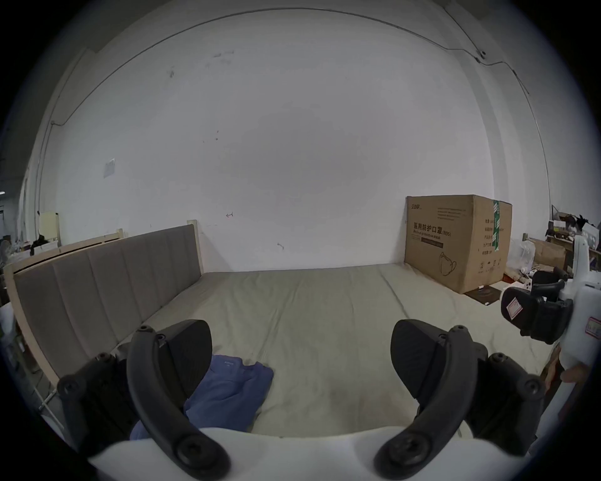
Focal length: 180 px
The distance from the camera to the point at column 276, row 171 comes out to 108 centimetres.
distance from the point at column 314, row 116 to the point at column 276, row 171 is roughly 47 centimetres
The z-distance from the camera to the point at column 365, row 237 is 119 centimetres.
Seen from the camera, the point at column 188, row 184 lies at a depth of 106 centimetres.
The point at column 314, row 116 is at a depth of 101 centimetres.
